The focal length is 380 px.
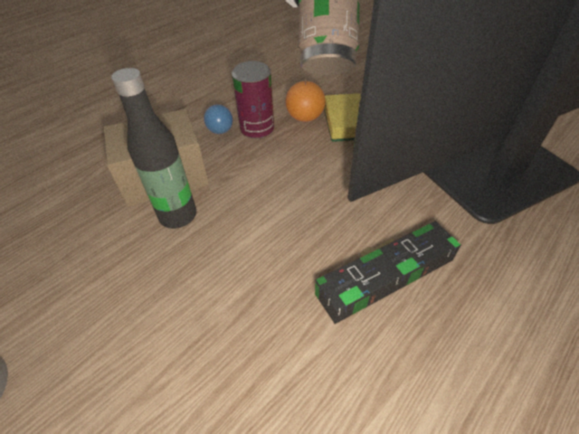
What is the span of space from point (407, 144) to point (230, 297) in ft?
0.966

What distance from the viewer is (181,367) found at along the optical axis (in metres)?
0.435

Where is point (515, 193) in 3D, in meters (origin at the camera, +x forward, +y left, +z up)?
(0.590, -0.351, 0.037)

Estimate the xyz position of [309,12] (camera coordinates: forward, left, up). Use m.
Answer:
(0.393, -0.021, 0.213)

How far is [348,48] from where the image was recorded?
39.6 centimetres

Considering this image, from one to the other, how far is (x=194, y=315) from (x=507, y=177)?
1.701 feet

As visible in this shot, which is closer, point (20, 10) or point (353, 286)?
point (353, 286)

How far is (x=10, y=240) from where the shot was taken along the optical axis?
56.4 cm

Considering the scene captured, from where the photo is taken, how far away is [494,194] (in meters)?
0.588

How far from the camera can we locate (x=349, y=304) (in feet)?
1.451

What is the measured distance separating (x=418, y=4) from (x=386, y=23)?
1.30 inches

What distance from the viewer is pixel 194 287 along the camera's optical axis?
50.3 centimetres

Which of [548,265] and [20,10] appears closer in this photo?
[548,265]

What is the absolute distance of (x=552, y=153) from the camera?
0.649m

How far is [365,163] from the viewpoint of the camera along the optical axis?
445mm

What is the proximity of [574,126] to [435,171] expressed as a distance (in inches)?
12.66

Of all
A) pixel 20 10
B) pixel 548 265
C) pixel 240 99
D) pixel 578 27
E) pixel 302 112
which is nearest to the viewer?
pixel 578 27

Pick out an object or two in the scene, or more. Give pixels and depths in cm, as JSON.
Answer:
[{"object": "can", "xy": [253, 99], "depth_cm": 64.1}, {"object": "jar", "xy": [328, 35], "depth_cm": 38.6}, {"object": "ball", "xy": [218, 118], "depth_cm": 68.1}, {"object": "sponge", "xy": [342, 116], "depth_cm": 69.9}]
